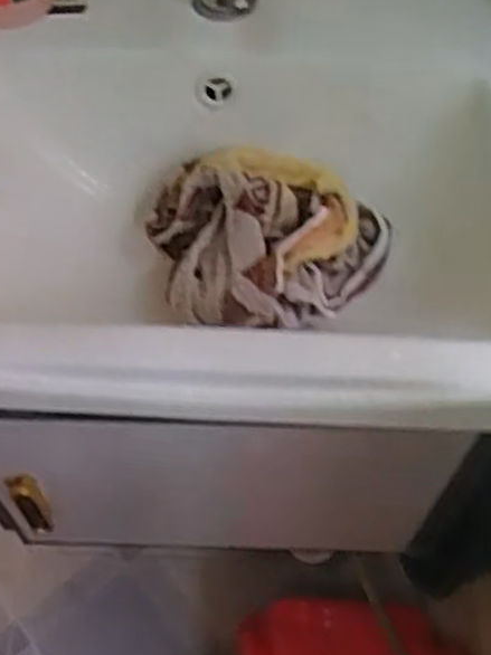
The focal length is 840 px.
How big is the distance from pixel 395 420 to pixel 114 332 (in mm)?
172

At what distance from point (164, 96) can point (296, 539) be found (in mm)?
418

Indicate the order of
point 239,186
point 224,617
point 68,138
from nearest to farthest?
point 239,186 < point 68,138 < point 224,617

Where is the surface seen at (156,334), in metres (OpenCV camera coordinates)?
(-0.052, 0.004, 0.481)

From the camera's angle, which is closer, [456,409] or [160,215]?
[456,409]

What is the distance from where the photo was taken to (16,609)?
1265 mm

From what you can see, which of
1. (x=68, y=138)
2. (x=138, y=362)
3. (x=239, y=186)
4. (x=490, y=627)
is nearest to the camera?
(x=138, y=362)

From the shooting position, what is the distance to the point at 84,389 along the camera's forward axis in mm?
484

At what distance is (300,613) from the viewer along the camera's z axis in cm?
103.7

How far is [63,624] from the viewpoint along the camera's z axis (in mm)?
1265

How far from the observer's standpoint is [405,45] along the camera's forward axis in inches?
23.59

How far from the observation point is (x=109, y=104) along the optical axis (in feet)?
2.029

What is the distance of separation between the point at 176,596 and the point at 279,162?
0.866 meters

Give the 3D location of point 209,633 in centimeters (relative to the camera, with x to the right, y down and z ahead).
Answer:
(-5.4, 45.1, 126.3)

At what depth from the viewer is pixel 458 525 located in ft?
2.676

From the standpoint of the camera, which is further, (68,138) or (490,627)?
(490,627)

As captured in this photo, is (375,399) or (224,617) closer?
(375,399)

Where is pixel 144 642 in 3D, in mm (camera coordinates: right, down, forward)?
(-150, 465, 1259)

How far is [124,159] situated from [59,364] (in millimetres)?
217

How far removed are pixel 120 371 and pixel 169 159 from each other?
8.63 inches

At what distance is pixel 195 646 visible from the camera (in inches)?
49.46

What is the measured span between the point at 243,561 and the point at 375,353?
0.897m

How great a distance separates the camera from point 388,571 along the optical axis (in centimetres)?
125.0
